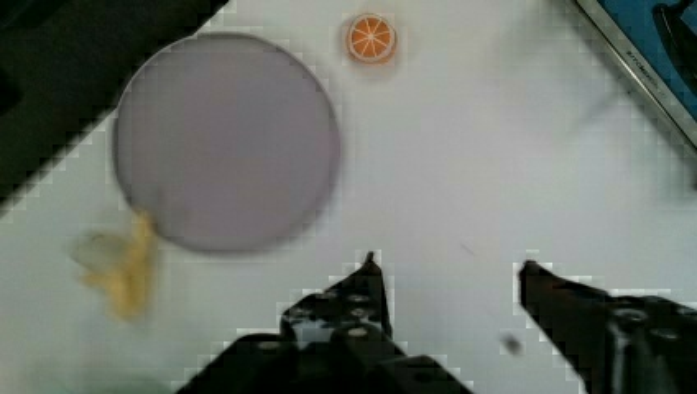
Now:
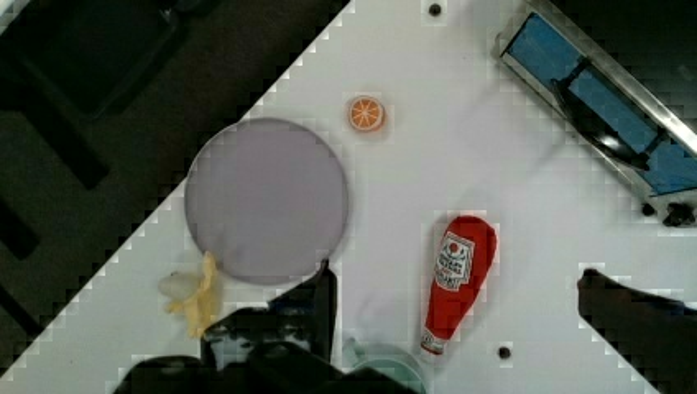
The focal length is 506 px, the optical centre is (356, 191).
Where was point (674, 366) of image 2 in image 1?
on the gripper
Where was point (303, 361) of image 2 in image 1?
on the gripper
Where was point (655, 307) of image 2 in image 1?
on the gripper
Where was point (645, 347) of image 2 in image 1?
on the gripper
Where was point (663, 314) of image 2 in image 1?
on the gripper
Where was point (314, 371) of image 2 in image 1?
on the gripper
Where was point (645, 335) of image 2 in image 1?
on the gripper
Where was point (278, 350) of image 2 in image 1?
on the gripper
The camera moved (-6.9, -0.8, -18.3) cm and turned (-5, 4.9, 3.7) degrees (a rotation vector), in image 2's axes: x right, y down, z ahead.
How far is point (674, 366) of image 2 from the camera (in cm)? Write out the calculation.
Same point in image 1: it moves with the camera, so can't triangulate
Estimated depth ≈ 12.1 cm
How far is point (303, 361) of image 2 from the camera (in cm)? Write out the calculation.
Same point in image 1: it moves with the camera, so can't triangulate
Estimated depth ≈ 9.9 cm
